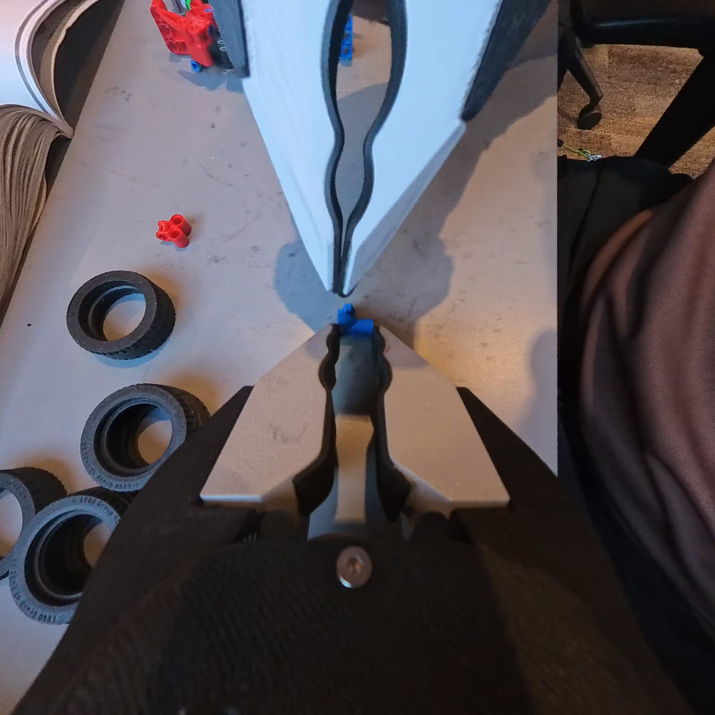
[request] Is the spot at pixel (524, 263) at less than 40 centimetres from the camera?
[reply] Yep.
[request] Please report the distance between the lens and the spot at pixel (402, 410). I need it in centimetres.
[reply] The spot at pixel (402, 410) sits about 8.6 centimetres away.
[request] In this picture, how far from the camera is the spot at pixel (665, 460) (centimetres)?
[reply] That's 16.1 centimetres.
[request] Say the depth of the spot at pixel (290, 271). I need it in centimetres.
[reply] The depth is 16.3 centimetres.
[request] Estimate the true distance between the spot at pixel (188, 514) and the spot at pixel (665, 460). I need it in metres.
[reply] 0.225 metres
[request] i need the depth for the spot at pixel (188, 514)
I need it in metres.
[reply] The depth is 0.061 metres.
